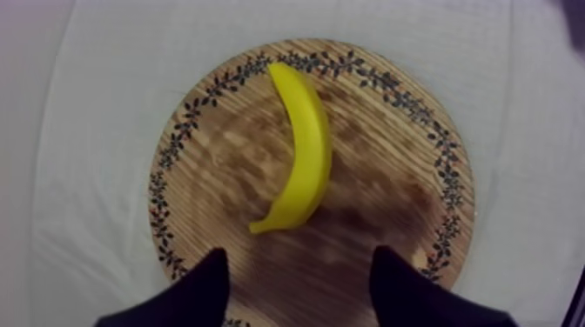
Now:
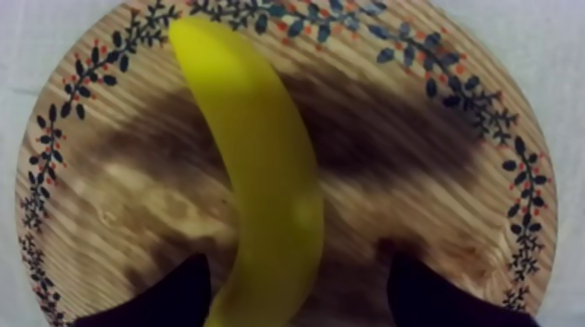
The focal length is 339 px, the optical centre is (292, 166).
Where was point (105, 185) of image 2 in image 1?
[221, 142]
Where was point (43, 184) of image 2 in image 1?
[181, 141]
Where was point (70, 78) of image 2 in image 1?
[210, 85]
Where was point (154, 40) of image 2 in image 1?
[259, 72]
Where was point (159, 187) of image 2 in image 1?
[252, 144]
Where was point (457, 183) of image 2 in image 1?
[403, 146]
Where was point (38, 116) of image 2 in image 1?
[186, 103]
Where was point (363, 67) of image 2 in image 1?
[353, 88]
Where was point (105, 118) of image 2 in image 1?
[228, 107]
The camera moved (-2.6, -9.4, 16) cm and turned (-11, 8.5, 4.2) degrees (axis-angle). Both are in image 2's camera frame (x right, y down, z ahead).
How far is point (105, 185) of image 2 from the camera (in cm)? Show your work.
Match in image 1: (221, 142)
Lens distortion: too large to triangulate
Depth by eye: about 16.5 cm
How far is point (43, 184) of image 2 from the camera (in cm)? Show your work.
Match in image 1: (181, 141)
Lens distortion: too large to triangulate
Depth by eye: about 16.5 cm
